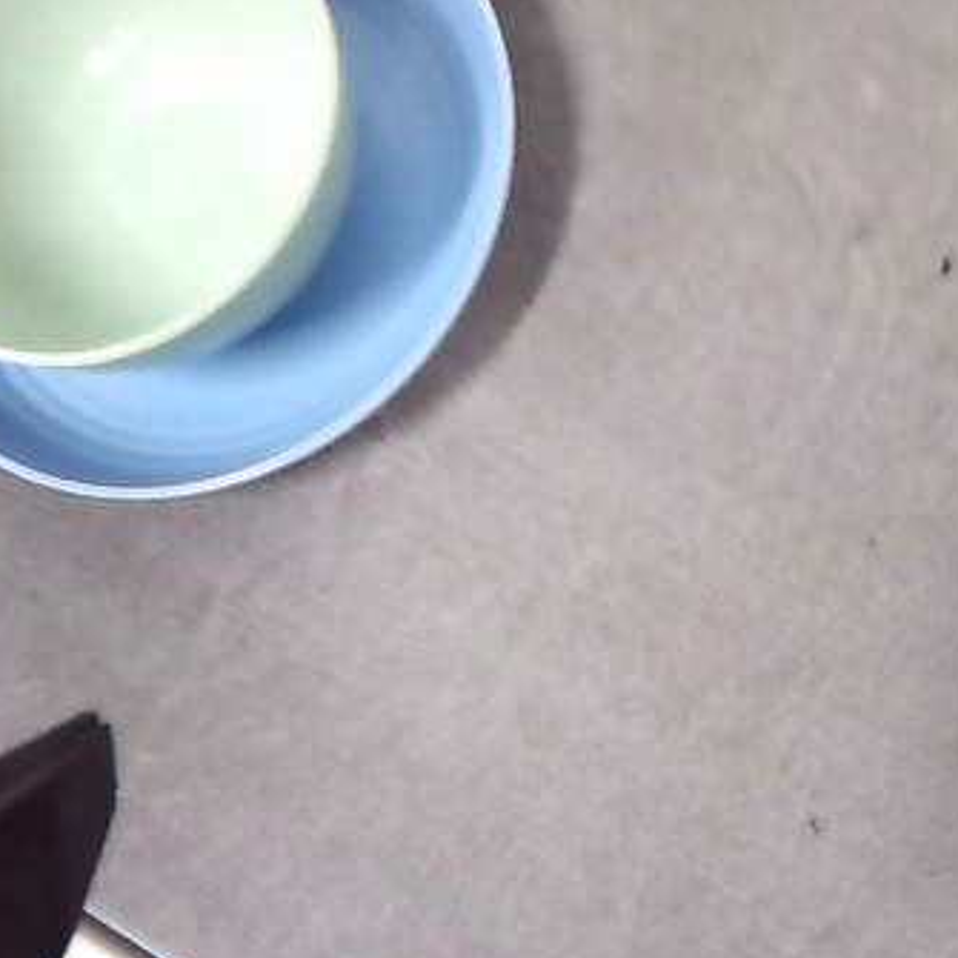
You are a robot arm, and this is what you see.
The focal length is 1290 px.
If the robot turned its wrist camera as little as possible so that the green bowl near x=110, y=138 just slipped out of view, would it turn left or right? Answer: right
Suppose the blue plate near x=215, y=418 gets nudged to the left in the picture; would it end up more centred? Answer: no
